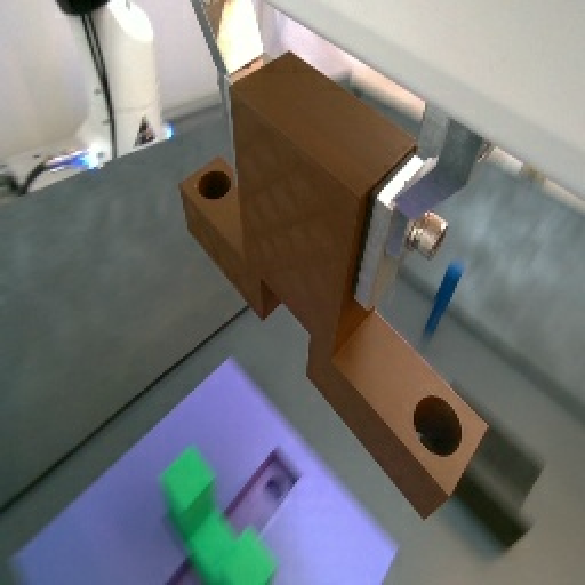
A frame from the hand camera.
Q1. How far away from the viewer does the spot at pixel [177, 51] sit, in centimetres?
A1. The spot at pixel [177, 51] sits about 89.7 centimetres away.

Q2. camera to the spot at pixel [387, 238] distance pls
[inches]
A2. 4.3 inches.

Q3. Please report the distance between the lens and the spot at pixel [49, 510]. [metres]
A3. Depth: 0.358 metres.

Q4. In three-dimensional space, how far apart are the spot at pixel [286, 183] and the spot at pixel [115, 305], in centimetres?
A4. Around 36.1 centimetres.

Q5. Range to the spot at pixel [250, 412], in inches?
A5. Close to 15.2 inches.

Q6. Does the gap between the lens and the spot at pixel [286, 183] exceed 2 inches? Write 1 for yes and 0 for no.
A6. 1

